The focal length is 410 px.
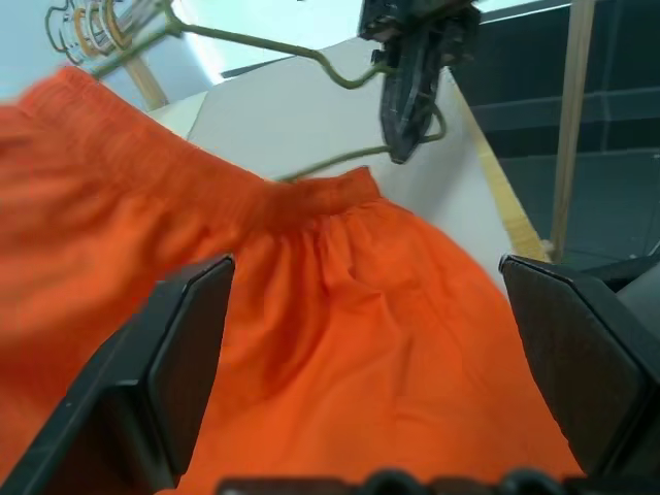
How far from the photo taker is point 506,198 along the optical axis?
0.308 m

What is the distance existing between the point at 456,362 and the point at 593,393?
15.8 centimetres

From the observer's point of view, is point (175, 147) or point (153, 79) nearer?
point (175, 147)

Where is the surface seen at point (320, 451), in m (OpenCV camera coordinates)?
(-0.005, 0.109, 0.216)

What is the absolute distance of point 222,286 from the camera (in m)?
0.095

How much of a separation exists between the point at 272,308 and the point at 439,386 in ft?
0.374

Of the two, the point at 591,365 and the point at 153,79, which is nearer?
the point at 591,365

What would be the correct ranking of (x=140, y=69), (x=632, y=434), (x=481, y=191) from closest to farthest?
1. (x=632, y=434)
2. (x=481, y=191)
3. (x=140, y=69)

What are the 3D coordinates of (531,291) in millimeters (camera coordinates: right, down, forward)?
(46, 10, 92)

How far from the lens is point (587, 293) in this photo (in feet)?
0.246

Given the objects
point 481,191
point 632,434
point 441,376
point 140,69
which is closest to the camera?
point 632,434

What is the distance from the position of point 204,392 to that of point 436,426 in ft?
0.524

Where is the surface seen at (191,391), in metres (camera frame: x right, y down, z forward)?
(-0.025, 0.027, 0.075)

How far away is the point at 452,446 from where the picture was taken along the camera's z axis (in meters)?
0.197

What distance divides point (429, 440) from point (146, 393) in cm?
17.7

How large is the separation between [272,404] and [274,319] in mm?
52

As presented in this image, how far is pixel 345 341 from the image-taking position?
0.836 feet

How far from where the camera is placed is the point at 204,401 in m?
0.082

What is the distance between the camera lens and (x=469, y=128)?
392 mm

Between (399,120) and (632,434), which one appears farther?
(399,120)

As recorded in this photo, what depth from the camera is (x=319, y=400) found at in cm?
23.5

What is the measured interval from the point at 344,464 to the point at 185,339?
6.62 inches

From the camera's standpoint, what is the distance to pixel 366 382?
23.2 centimetres
